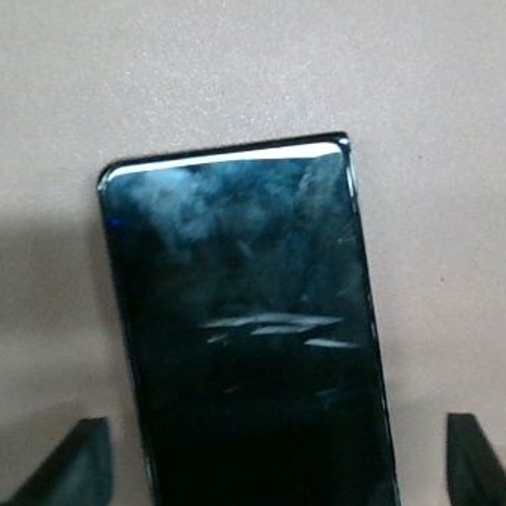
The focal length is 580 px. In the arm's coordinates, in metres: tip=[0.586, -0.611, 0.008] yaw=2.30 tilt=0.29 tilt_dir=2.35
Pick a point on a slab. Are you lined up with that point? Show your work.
Slab: at (253, 339)
Spot straight below the gripper: (277, 421)
Offset right in the picture ≈ -0.006 m
Offset up in the picture ≈ 0.026 m
Picture right, in the arm's axes = (cos(yaw), sin(yaw)) = (cos(2.30), sin(2.30)) = (-0.666, 0.746)
Picture up, in the arm's axes = (-sin(yaw), cos(yaw)) = (-0.746, -0.666)
Move = offset right · picture right + offset up · picture up = -0.006 · (-0.666, 0.746) + 0.026 · (-0.746, -0.666) = (-0.015, -0.022) m
New position = tip + move = (0.586, -0.611) + (-0.015, -0.022) = (0.571, -0.633) m
Distance to move = √((-0.015)² + (-0.022)²) = 0.027 m
Lined up (within 0.02 m)? 0.027 ≥ 0.02, so no
